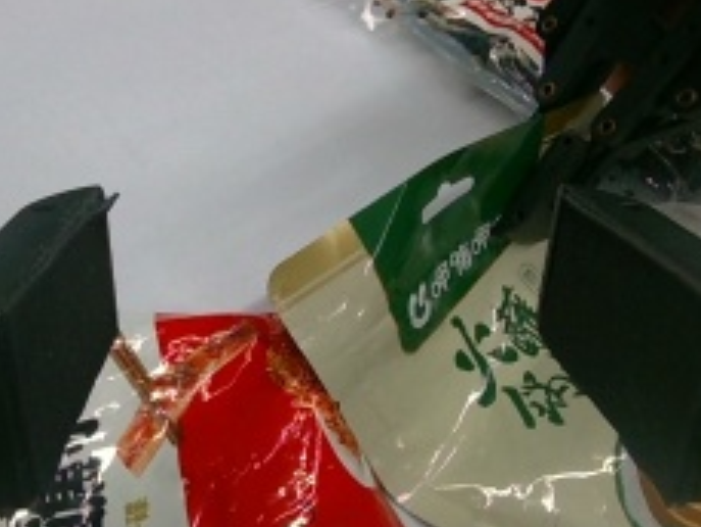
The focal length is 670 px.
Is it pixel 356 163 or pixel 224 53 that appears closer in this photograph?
pixel 356 163

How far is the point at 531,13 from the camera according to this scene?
33.5 cm

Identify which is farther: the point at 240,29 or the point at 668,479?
the point at 240,29

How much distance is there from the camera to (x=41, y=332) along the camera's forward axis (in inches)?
3.10

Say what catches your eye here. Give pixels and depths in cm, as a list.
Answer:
- cream packet [494, 399]: 20.6 cm
- red packet [283, 491]: 16.1 cm

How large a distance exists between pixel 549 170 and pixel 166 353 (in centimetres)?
13.2

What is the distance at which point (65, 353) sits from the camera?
0.086 m

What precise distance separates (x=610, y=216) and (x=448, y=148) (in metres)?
0.193

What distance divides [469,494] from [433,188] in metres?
0.088

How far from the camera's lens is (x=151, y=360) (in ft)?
0.619

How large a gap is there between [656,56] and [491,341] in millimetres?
96

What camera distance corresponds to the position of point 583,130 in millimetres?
220

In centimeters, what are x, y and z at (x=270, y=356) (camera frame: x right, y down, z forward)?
(-2.3, 2.6, 18.6)

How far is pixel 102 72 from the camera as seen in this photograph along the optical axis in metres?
0.284

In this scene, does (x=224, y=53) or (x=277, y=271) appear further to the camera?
(x=224, y=53)

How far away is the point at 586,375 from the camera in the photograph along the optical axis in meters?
0.102

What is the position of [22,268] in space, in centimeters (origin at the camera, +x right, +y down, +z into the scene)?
(-4.0, 0.1, 7.8)

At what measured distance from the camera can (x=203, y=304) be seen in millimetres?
217
